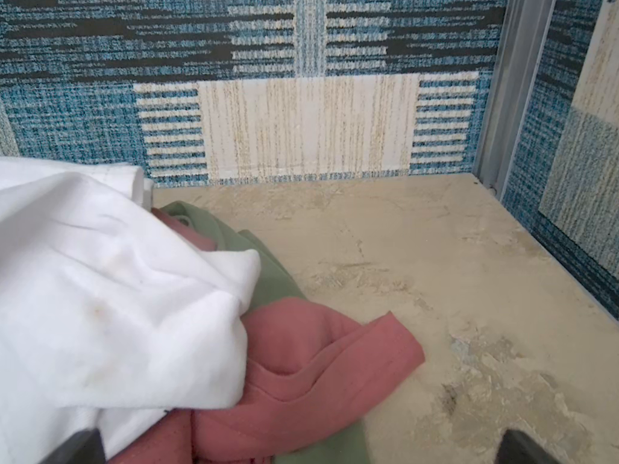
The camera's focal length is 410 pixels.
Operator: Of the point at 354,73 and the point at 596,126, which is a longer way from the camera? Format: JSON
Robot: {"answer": "point at 354,73"}
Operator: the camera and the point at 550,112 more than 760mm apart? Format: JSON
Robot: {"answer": false}
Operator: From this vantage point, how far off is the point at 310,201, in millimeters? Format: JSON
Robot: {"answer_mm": 444}
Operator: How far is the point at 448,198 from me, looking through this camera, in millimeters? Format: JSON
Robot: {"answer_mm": 449}
